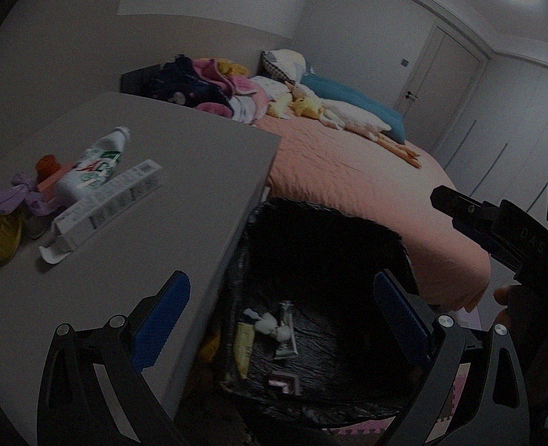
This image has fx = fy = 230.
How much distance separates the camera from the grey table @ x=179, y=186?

about 25.8 centimeters

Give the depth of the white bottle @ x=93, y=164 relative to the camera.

about 19.5 centimeters

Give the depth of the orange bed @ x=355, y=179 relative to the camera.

about 99.6 centimeters

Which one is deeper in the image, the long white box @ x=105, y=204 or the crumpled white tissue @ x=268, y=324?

the crumpled white tissue

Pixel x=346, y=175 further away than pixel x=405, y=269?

yes

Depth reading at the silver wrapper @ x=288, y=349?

about 41.2 centimeters

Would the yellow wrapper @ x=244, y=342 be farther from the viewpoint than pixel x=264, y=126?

no

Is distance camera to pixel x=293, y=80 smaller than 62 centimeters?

no

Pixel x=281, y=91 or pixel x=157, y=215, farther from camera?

pixel x=281, y=91

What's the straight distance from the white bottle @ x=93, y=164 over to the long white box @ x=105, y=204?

about 6.8 centimeters

